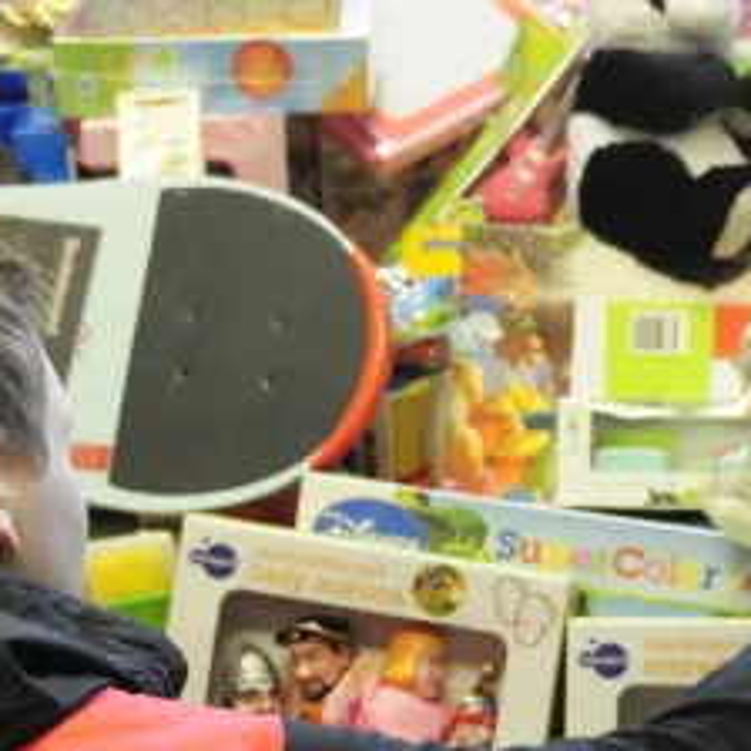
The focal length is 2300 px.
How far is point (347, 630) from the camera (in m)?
1.565
